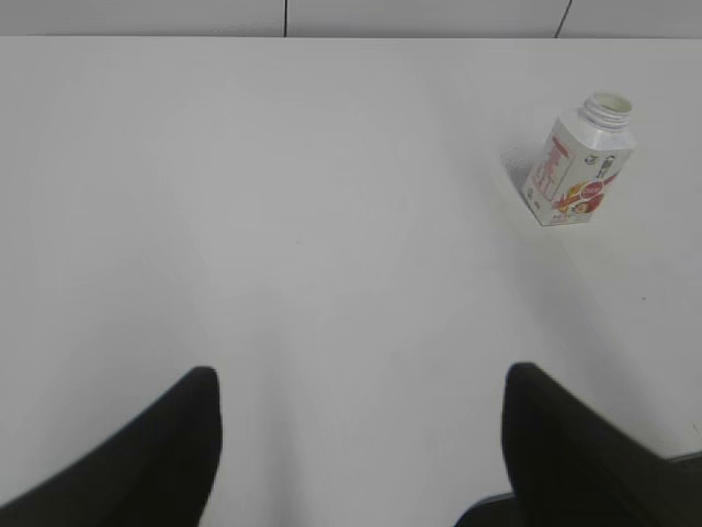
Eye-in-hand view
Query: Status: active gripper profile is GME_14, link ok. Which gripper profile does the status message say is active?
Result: The active gripper profile is GME_14.
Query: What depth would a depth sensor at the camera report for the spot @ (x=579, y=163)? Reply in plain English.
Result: Looking through the camera, the spot @ (x=579, y=163) is about 42.8 cm away.
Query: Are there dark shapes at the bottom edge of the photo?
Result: Yes, dark shapes that look like gripper fingers are at the bottom edge.
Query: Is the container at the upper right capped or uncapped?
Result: It is uncapped, with its round threaded neck showing.
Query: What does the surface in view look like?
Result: It is a plain, smooth white surface, like a tabletop.
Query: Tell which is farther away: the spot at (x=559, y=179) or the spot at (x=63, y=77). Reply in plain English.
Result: Given the spot at (x=559, y=179) and the spot at (x=63, y=77), the farther one from the lens is the spot at (x=63, y=77).
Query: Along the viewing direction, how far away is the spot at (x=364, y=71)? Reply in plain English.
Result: From where the picture was taken, the spot at (x=364, y=71) is about 62.2 cm away.
